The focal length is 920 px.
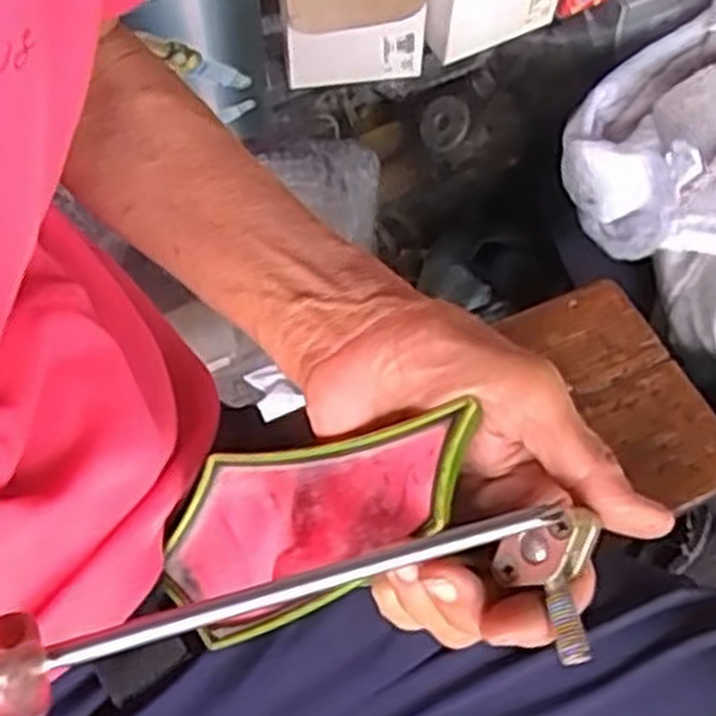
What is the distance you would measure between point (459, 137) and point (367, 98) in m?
0.12

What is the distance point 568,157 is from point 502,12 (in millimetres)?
130

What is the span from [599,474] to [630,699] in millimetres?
152

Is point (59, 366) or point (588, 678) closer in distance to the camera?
point (59, 366)

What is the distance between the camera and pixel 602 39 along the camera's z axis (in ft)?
2.60

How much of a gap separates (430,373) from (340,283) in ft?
0.18

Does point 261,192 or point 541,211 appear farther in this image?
point 541,211

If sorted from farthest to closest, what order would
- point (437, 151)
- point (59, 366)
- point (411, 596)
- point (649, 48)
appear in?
1. point (437, 151)
2. point (649, 48)
3. point (59, 366)
4. point (411, 596)

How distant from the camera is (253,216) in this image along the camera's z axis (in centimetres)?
35.8

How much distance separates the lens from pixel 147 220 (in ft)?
1.21

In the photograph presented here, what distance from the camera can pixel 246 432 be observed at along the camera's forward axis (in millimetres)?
459

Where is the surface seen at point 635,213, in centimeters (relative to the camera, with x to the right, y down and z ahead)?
(20.6, -10.7, 68.0)

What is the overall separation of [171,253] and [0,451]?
103mm

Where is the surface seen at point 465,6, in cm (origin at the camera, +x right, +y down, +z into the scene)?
(7.1, -23.0, 59.0)

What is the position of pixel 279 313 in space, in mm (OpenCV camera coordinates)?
(-29, -17, 342)

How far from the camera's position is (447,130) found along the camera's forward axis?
81.8 centimetres

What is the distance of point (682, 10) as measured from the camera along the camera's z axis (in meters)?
0.73

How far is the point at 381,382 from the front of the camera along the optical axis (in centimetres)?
32.1

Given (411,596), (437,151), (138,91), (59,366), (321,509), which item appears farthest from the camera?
(437,151)

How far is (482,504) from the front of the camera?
12.75 inches

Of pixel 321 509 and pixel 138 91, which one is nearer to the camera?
pixel 138 91

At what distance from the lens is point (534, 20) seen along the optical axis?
0.64 metres

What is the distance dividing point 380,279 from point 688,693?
21.9cm
